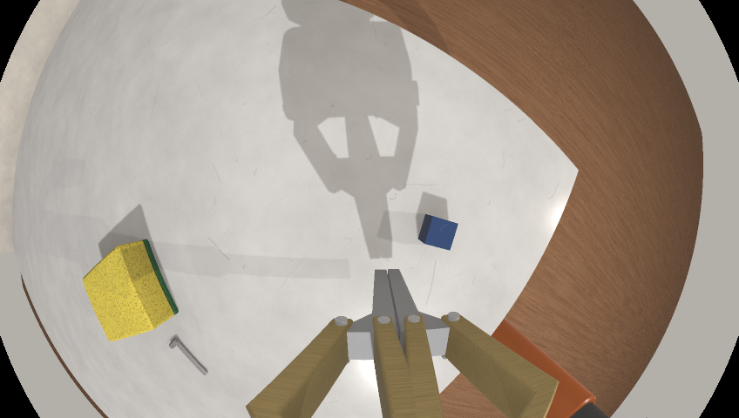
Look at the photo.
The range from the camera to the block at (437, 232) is 141 millimeters.
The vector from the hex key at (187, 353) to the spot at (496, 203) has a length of 297 millimeters.
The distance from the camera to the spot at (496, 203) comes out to 160 millimeters.
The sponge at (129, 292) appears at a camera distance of 114 millimeters.
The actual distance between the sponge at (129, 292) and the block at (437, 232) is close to 235 millimeters.
